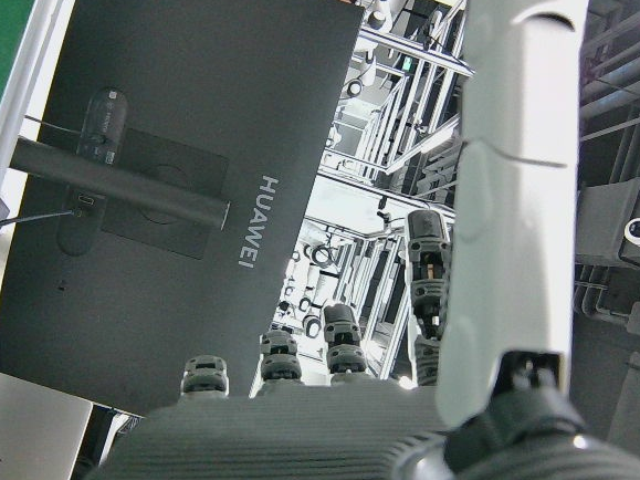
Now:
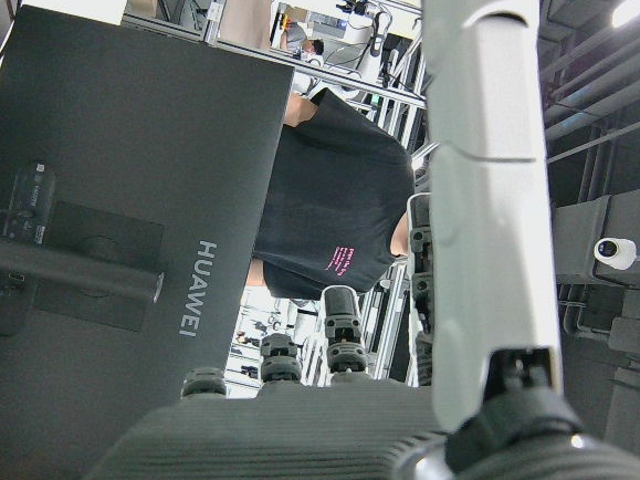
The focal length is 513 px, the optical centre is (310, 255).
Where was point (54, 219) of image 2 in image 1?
[124, 146]
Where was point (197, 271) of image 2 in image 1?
[258, 205]
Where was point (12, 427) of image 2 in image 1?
[75, 342]
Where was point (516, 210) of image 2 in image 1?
moved
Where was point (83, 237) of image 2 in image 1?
[151, 164]
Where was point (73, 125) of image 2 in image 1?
[146, 53]
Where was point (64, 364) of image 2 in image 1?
[127, 286]
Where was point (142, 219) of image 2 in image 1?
[208, 151]
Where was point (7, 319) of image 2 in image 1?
[75, 239]
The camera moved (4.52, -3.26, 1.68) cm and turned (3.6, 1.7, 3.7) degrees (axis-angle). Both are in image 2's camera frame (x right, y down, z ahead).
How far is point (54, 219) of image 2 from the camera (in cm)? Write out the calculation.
In image 1: (124, 146)
Lens distortion: small
Without the rotation = (124, 146) rotated by (-3.6, -1.7, -3.7) degrees = (103, 191)
Shift in x = 103 - 54 = 49 px
Pixels from centre = 103 - 310 = -207 px
Depth = (focal length * move right - pixels from centre * move ahead) / shift = (513 * 4.52 - (-207) * 1.68) / 49 = (2318.76 - (-347.76)) / 49 = 2666.52 / 49 = 54.4 cm
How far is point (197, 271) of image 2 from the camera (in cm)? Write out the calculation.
In image 1: (258, 205)
Lens distortion: small
Without the rotation = (258, 205) rotated by (-3.6, -1.7, -3.7) degrees = (241, 241)
Shift in x = 241 - 197 = 44 px
Pixels from centre = 241 - 310 = -69 px
Depth = (focal length * move right - pixels from centre * move ahead) / shift = (513 * 4.52 - (-69) * 1.68) / 44 = (2318.76 - (-115.92)) / 44 = 2434.68 / 44 = 55.3 cm
